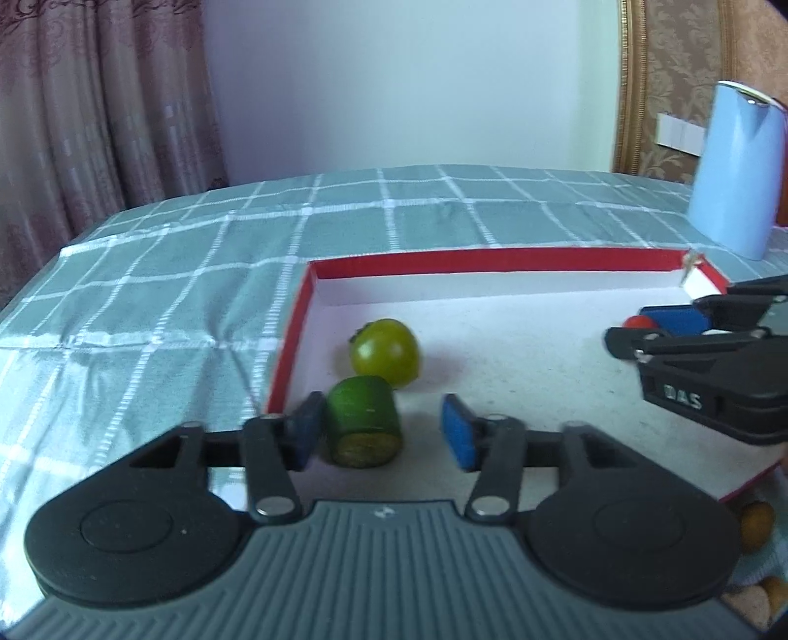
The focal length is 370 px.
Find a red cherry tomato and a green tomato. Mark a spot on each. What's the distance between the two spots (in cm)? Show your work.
Red cherry tomato: pixel (639, 321), depth ≈ 17.9 cm
Green tomato: pixel (384, 347), depth ≈ 17.3 cm
Offset in the image plane ≈ 15.0 cm
Depth offset = 17.9 - 17.3 = 0.6 cm
Total distance = √(offset in the image plane² + depth offset²) = √(15.0² + 0.6²) = 15.0 cm
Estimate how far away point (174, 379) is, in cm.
19.6
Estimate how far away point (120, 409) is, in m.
0.174
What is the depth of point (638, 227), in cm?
35.1
